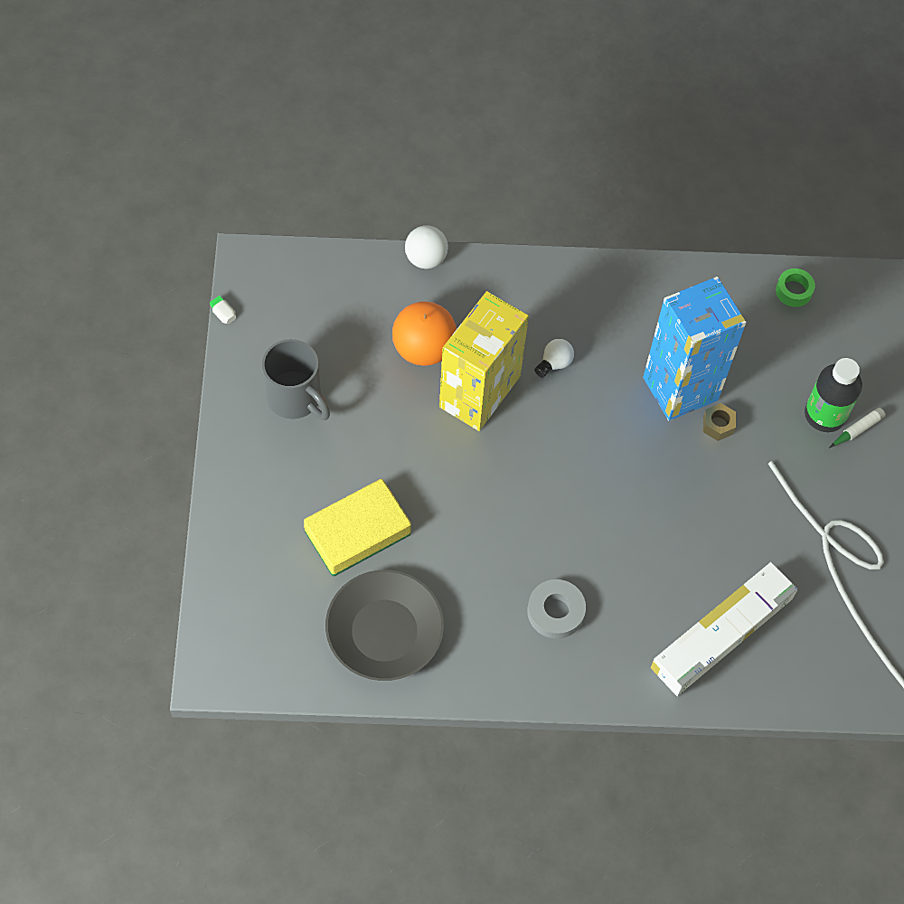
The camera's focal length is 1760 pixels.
**Distance between the plug @ (222, 310) and the box @ (483, 360) please
Measure in feet.**
1.3 feet

**Can you tell if the plug @ (222, 310) is more than 5 feet away from the camera? Reply YES or NO.**
YES

**How far from the camera would you say the box @ (483, 360) is, in feet?**
6.9 feet

**How much distance separates the camera from the marker @ (860, 426), in feet?**
7.3 feet

